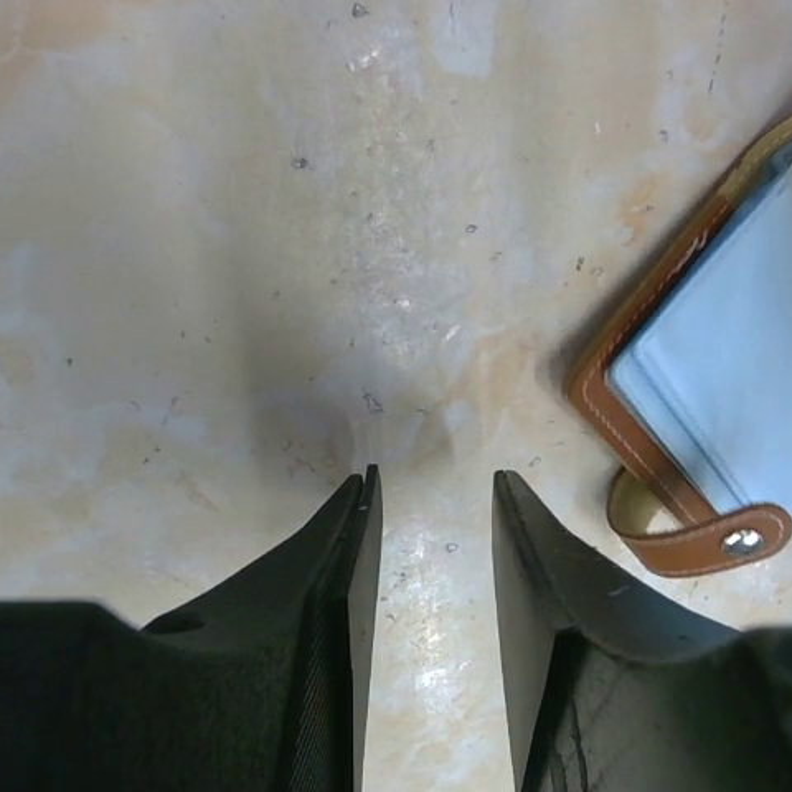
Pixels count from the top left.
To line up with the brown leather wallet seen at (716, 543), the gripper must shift right.
